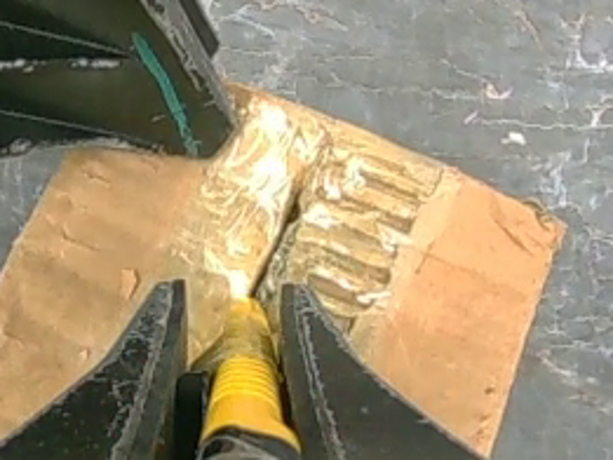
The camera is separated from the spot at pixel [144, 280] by 18.5 cm.
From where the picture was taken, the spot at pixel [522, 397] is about 40.5 cm away.
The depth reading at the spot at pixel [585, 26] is 45.8 cm.
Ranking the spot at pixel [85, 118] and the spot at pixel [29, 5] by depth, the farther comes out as the spot at pixel [85, 118].
